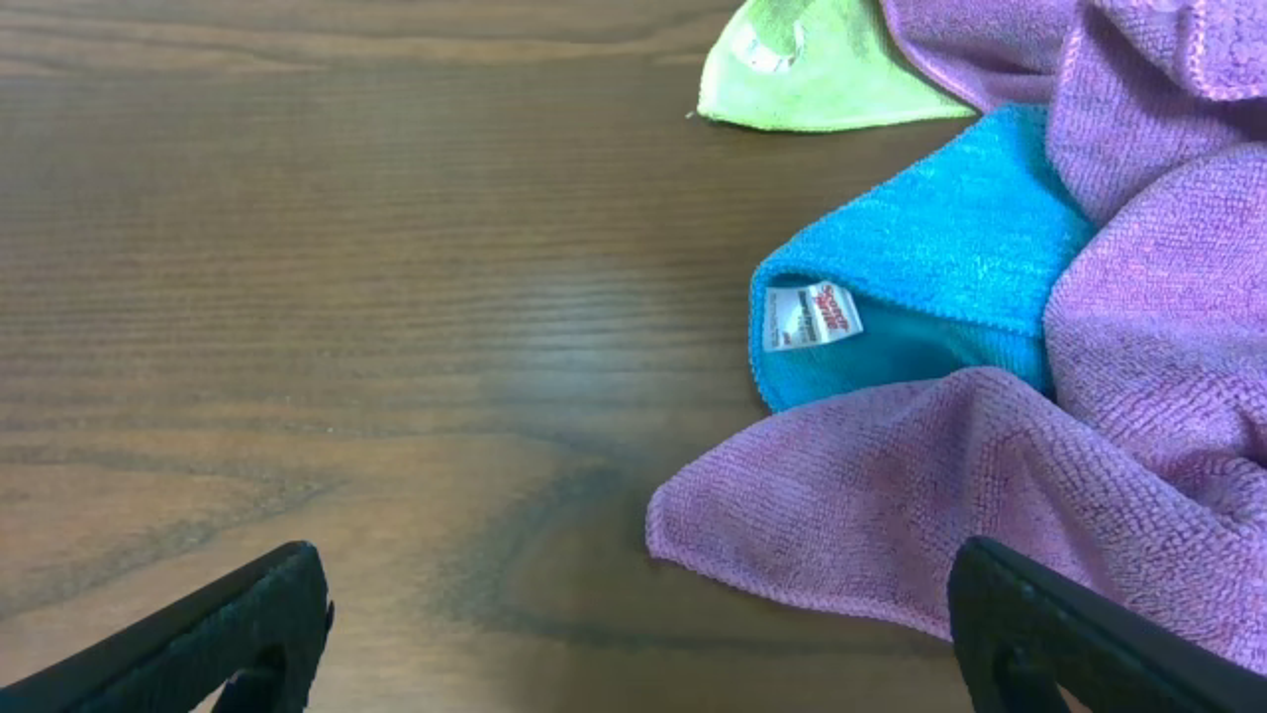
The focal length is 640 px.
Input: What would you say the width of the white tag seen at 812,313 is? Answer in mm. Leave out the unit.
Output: 19
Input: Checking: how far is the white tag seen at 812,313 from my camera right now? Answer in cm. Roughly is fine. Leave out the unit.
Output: 20
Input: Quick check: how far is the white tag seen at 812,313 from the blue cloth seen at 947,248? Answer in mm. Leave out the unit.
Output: 47
